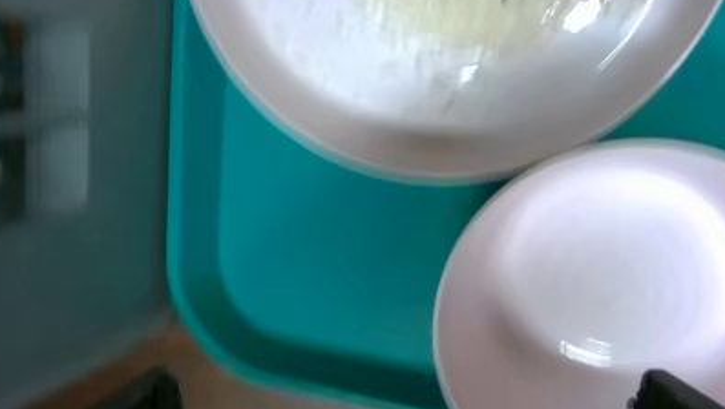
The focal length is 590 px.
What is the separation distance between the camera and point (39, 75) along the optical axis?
18.1 cm

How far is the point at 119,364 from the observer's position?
28.4 cm

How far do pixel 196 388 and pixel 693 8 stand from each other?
0.819 feet

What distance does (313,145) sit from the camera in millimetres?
215

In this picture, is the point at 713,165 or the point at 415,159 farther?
the point at 415,159

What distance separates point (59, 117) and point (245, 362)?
12.1cm

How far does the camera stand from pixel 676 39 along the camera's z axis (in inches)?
6.90

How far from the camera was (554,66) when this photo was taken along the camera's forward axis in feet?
0.643

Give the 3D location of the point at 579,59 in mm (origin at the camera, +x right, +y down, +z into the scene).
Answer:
(73, -49, 193)

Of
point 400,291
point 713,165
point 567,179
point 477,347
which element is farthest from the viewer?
point 400,291

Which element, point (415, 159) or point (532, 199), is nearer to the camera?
point (532, 199)

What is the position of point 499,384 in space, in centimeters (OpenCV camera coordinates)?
(4.8, 6.3, 20.6)

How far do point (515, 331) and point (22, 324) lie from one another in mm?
163

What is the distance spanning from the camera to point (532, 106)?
200 millimetres

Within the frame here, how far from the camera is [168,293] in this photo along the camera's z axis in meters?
0.265

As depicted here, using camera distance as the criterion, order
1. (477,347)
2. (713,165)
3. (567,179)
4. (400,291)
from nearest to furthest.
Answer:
(713,165) < (567,179) < (477,347) < (400,291)

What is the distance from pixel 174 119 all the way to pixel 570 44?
0.503 ft

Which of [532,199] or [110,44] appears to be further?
[110,44]

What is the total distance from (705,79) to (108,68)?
0.204 m

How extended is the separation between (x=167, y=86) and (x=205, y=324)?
99mm

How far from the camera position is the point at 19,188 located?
0.599 feet

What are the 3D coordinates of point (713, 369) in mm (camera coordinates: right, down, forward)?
(118, 56, 192)

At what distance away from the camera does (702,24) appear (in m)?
0.170
